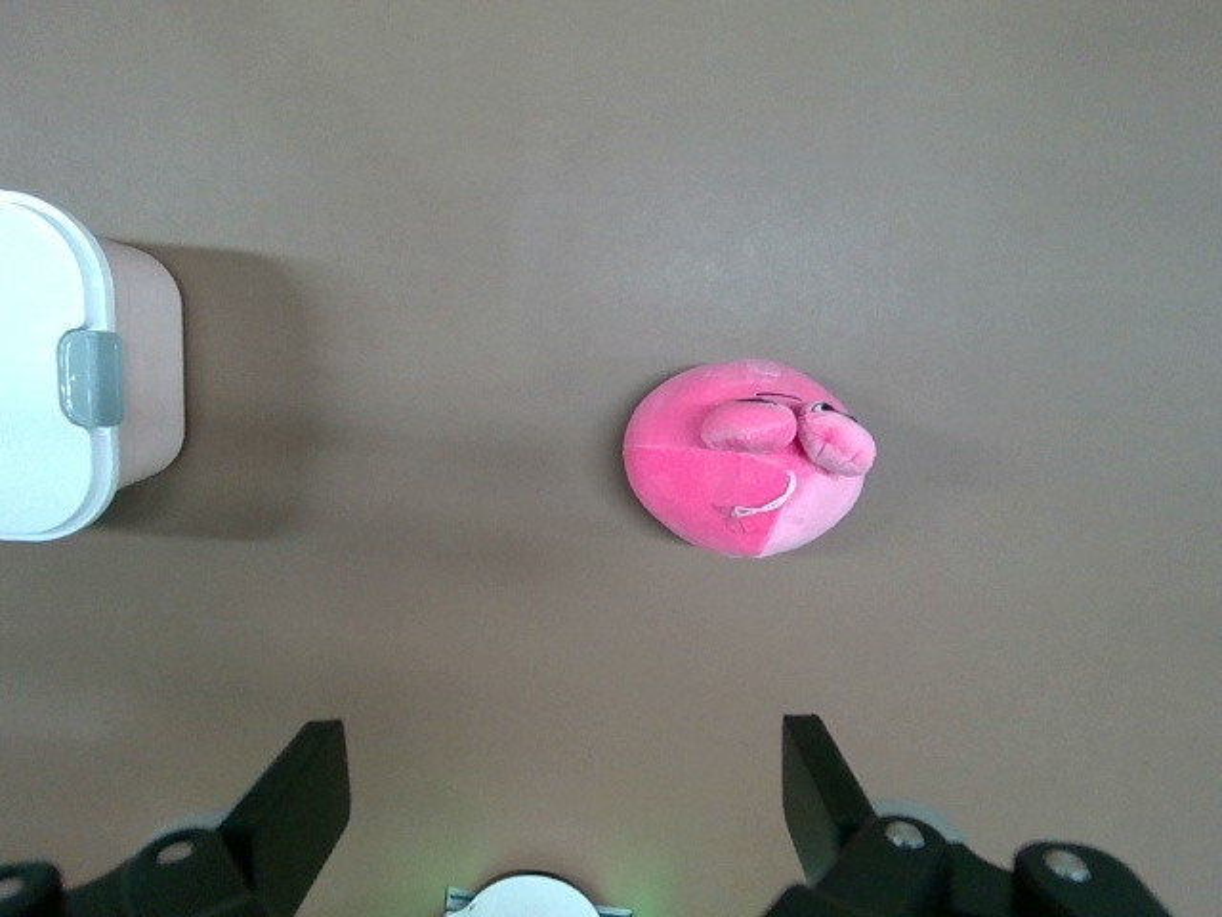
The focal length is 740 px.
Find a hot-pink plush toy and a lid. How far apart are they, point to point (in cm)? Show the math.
Hot-pink plush toy: at (749, 459), depth: about 50.2 cm
Lid: at (62, 354), depth: about 48.3 cm
Gap in the image plane: about 46.1 cm
Depth gap = 50.2 - 48.3 = 1.9 cm
Distance = sqrt(gap in the image plane^2 + depth gap^2) = sqrt(46.1^2 + 1.9^2) = 46.1 cm
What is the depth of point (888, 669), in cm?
68.6
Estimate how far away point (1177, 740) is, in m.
0.694
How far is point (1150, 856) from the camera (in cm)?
71.5
